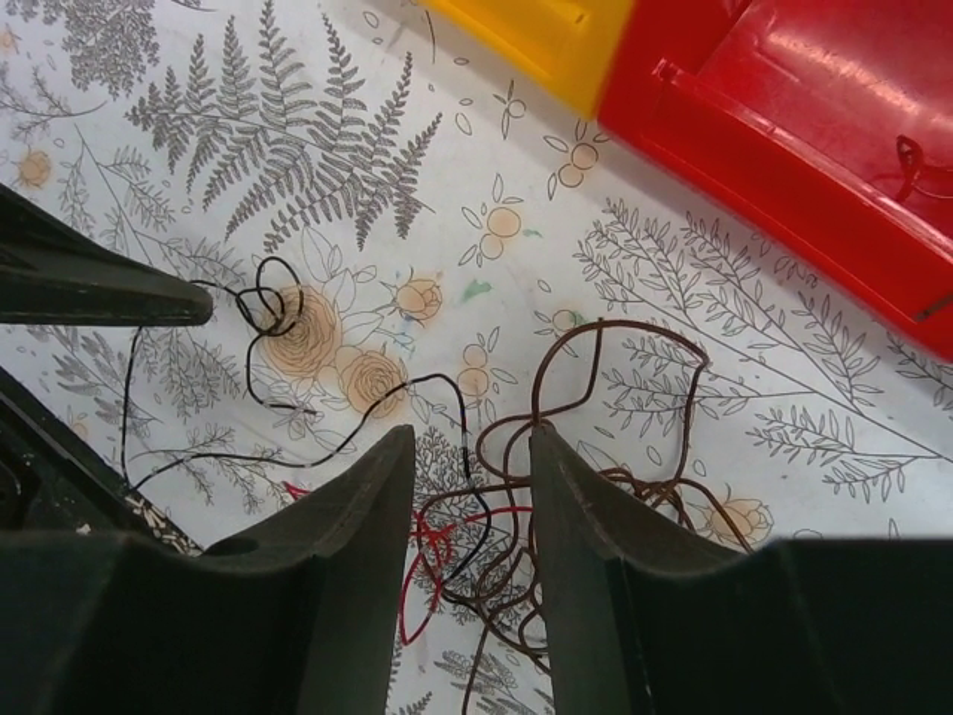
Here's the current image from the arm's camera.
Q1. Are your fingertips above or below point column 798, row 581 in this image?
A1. above

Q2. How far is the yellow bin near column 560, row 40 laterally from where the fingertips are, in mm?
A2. right: 25 millimetres

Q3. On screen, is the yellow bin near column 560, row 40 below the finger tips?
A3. no

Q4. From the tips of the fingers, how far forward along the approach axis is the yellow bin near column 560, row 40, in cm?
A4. 9.9 centimetres

